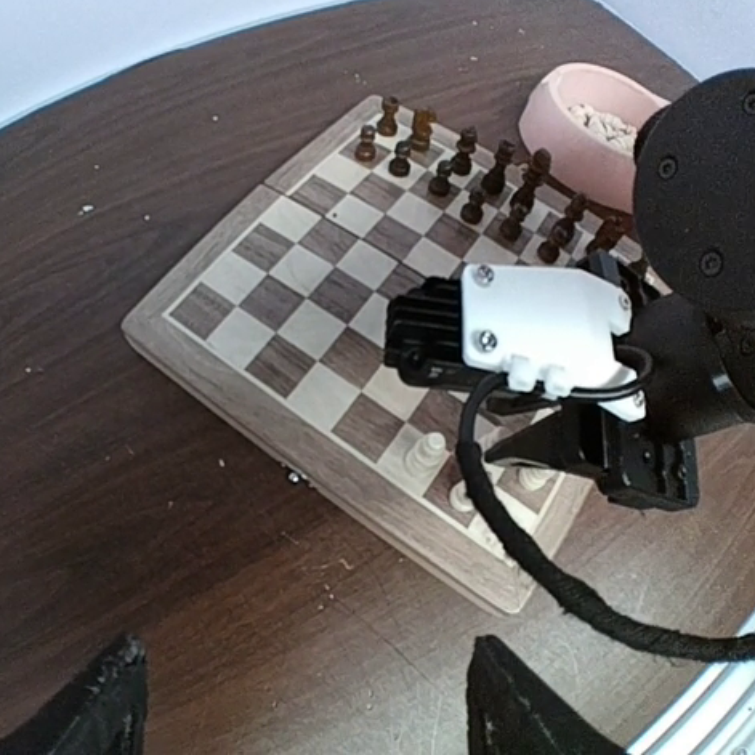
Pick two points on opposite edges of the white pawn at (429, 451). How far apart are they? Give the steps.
Physical size: about 2.7 cm
Endpoints: (409, 472), (443, 438)
Apparent size = sqrt((443 - 409)^2 + (472 - 438)^2) = 48 px
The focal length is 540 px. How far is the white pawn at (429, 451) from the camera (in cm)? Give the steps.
Distance = focal length * physical size / apparent size = 540 * 2.7 / 48 = 30.4 cm
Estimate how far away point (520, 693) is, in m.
0.07
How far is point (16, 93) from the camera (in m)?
0.45
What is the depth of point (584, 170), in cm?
38.3
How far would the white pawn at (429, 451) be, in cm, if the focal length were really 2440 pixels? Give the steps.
Distance = focal length * physical size / apparent size = 2440 * 2.7 / 48 = 137.2 cm
